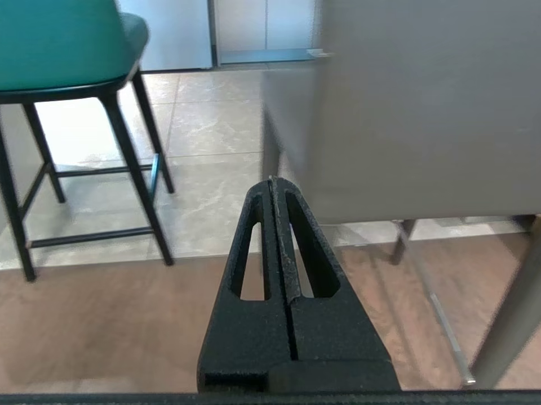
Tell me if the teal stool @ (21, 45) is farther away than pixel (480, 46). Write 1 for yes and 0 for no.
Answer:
1
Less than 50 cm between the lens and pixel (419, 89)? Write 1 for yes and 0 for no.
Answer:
1
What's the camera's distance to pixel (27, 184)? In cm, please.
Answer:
128.0 cm.
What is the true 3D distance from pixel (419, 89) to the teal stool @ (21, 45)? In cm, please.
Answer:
66.1 cm.
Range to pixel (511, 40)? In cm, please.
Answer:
30.5 cm.
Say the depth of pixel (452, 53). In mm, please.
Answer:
304 mm.
